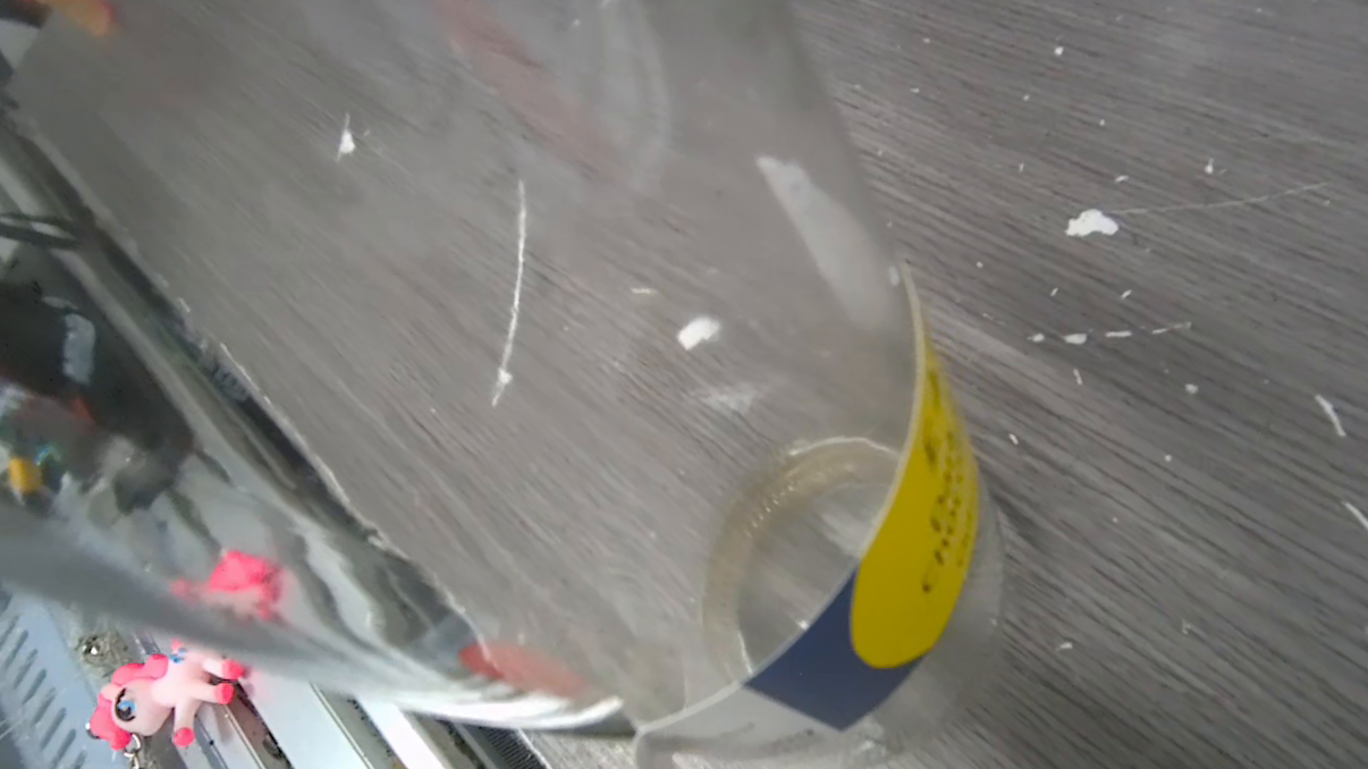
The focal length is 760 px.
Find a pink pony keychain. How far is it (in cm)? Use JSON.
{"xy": [158, 690], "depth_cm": 25.3}
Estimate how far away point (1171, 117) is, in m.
0.183
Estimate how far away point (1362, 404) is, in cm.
15.5
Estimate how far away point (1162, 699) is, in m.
0.156
